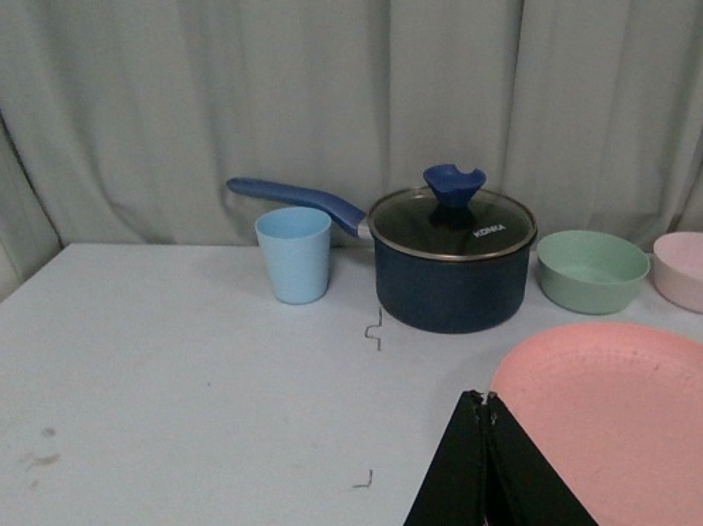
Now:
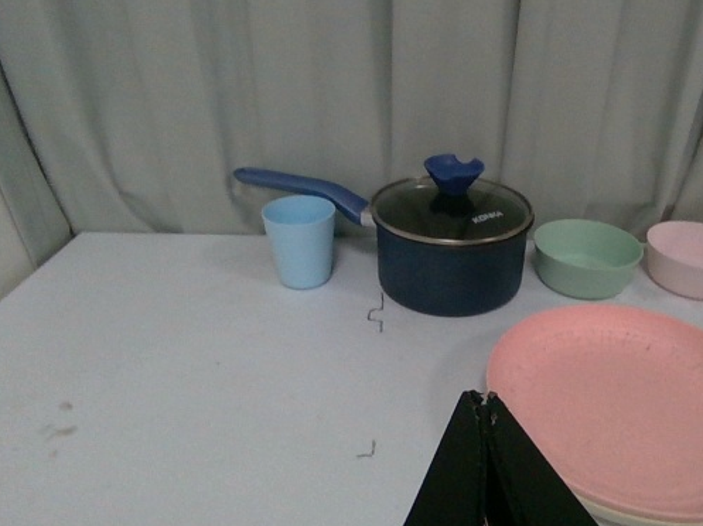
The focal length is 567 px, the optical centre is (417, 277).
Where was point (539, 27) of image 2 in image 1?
[543, 33]
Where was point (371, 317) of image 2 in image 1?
[368, 334]
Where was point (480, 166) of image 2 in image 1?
[481, 177]
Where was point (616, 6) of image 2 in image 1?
[622, 11]
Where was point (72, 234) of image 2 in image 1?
[61, 245]
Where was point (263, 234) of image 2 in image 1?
[257, 245]
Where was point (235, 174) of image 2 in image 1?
[228, 184]
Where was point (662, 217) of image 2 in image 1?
[669, 227]
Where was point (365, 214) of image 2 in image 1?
[362, 226]
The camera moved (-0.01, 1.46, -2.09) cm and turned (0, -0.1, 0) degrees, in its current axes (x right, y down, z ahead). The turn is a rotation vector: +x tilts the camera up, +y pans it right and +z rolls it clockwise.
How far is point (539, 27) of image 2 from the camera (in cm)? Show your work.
Match in image 1: (543, 33)
Lens distortion: small
With the camera's turn undone = (543, 33) rotated by (0, 0.1, 0) degrees = (544, 33)
Parallax in y = 33 − 27 = 6 px, too small to triangulate
Depth ≈ 55.4 cm
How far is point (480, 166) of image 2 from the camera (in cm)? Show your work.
Match in image 1: (481, 177)
Lens distortion: small
With the camera's turn undone = (481, 177) rotated by (0, 0.1, 0) degrees = (482, 177)
Parallax in y = 177 − 166 = 11 px
Pixels from centre = 177 − 277 = -100 px
Depth = (focal length × move down − pixels from centre × move ahead) ÷ parallax = (567 × 1.46 − (-100) × (-2.09)) ÷ 11 = (827.82 − 209) ÷ 11 = 618.82 ÷ 11 = 56.3 cm
